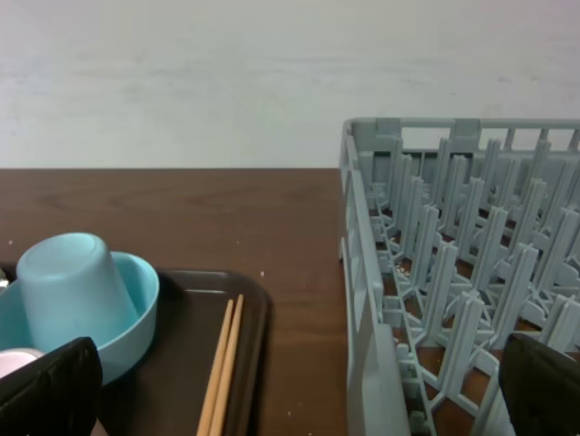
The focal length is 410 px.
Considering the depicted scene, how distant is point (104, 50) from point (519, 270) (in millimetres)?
555

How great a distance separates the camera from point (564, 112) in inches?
22.42

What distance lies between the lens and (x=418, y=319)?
1.048 ft

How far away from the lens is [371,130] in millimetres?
499

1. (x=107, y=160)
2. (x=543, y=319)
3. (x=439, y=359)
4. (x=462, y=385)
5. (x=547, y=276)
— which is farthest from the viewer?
(x=107, y=160)

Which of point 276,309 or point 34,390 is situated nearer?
point 34,390

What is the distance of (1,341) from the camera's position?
0.908 ft

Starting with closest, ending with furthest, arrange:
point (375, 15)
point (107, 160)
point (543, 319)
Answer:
point (543, 319) → point (375, 15) → point (107, 160)

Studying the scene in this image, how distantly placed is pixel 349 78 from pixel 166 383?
1.444 feet

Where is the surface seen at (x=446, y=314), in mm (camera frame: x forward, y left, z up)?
(327, -125, -77)

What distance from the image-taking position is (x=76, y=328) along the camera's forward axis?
0.270 m

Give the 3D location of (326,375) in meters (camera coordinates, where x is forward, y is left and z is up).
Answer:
(0.297, -0.027, -0.114)

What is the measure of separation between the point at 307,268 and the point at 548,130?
0.341 m

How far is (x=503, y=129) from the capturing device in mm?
503

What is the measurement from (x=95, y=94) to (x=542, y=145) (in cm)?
58.1

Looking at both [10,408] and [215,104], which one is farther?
[215,104]

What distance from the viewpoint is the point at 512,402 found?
0.297ft

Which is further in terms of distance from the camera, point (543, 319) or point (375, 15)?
point (375, 15)

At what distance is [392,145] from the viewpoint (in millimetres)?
511

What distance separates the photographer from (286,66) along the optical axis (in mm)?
554

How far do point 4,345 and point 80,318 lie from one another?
59 mm

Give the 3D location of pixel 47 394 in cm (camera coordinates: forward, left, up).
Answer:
(7.6, 4.5, -3.3)

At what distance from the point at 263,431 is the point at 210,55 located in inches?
18.34
